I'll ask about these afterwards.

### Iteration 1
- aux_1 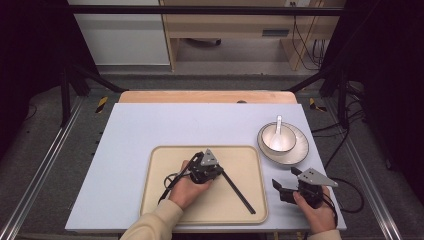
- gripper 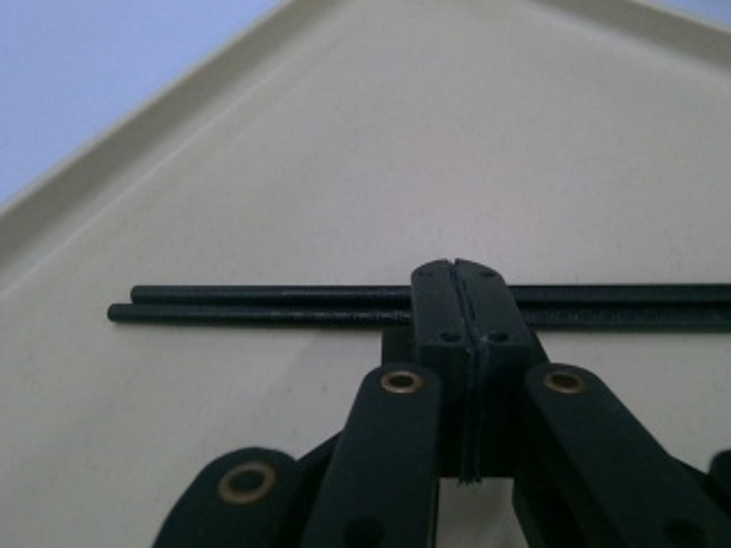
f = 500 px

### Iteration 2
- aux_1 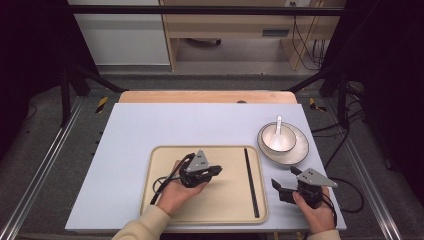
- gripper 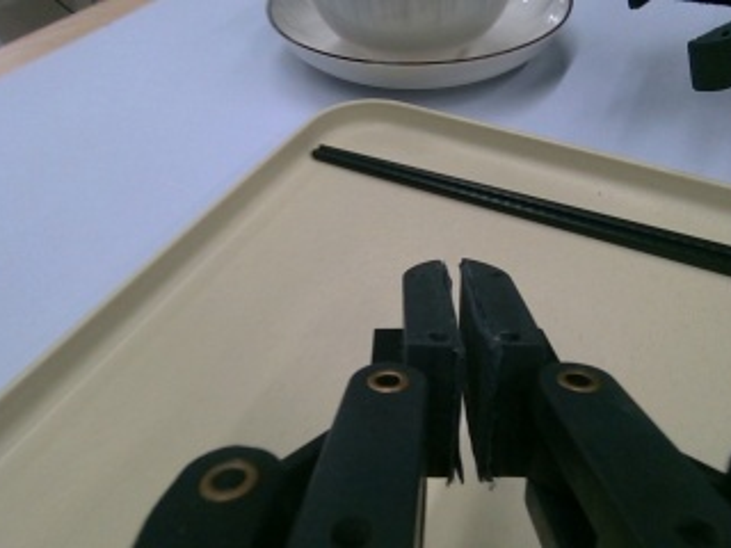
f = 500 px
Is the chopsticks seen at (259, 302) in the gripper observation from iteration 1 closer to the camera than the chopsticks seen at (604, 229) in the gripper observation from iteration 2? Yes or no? yes
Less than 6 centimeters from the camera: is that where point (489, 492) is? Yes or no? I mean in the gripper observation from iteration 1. no
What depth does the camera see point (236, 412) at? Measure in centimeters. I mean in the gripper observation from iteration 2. 16.0 centimeters
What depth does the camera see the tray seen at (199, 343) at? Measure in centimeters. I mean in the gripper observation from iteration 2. 17.8 centimeters
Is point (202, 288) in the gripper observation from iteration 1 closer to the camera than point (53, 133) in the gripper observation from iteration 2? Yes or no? yes
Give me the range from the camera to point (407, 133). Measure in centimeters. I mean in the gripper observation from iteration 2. 24.9 centimeters
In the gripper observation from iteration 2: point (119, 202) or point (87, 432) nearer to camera point (87, 432)
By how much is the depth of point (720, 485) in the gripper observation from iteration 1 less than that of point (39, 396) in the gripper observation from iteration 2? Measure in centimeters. 11.4 centimeters
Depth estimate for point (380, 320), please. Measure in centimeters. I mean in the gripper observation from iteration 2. 17.8 centimeters
